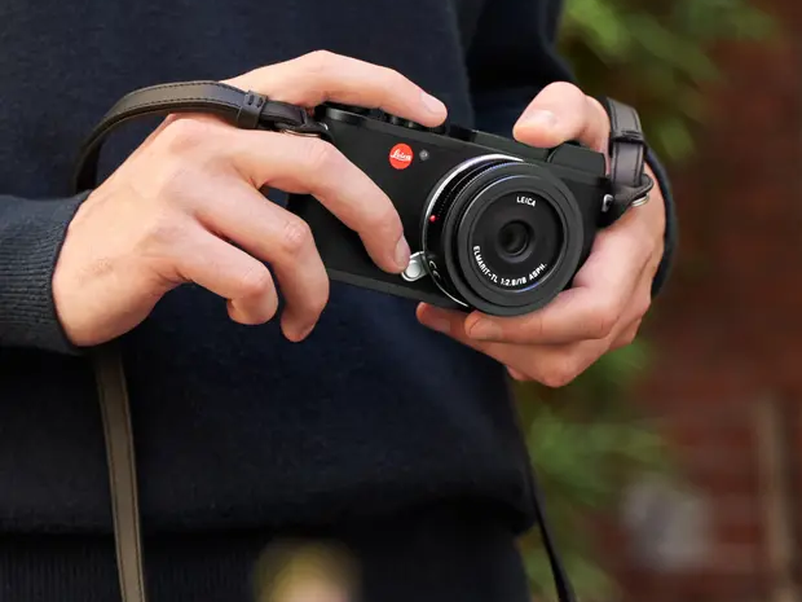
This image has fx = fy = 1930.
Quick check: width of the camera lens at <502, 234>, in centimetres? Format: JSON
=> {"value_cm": 6.1}
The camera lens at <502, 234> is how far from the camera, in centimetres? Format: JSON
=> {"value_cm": 74.1}
